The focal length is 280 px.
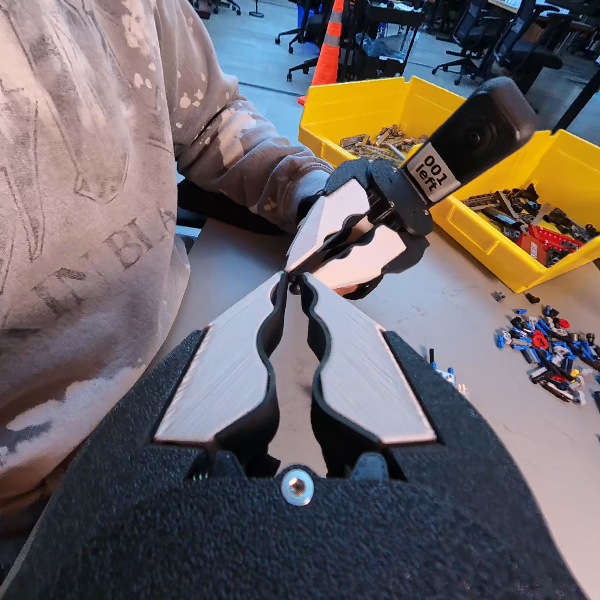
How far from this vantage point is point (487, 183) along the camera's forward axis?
0.494 meters

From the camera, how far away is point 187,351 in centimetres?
8.7

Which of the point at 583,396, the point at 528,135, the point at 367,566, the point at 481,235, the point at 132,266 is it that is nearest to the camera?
the point at 367,566

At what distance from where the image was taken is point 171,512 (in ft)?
0.155

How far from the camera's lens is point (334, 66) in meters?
2.267

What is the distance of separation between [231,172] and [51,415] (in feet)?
0.982

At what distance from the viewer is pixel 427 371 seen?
0.081 m

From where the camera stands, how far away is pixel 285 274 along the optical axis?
0.437 ft

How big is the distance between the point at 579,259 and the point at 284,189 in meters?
0.381

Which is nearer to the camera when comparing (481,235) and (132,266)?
(132,266)

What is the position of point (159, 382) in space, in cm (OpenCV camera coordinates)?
(-3.8, 2.3, 7.6)

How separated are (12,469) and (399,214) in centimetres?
30.5

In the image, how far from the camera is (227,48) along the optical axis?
3.230m

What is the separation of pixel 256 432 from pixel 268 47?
179.16 inches

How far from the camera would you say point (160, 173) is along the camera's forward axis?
0.819 feet

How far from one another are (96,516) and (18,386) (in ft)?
0.597

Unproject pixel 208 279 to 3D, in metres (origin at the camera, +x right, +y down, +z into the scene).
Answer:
(-0.103, -0.022, 0.316)

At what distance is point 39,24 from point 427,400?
0.259 meters

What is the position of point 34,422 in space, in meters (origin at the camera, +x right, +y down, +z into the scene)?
(-0.174, 0.080, 0.181)

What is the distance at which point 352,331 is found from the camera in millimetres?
97

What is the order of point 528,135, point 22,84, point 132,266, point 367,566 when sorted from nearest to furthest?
point 367,566 → point 22,84 → point 528,135 → point 132,266

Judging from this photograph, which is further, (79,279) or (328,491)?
(79,279)

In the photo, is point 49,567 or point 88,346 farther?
point 88,346
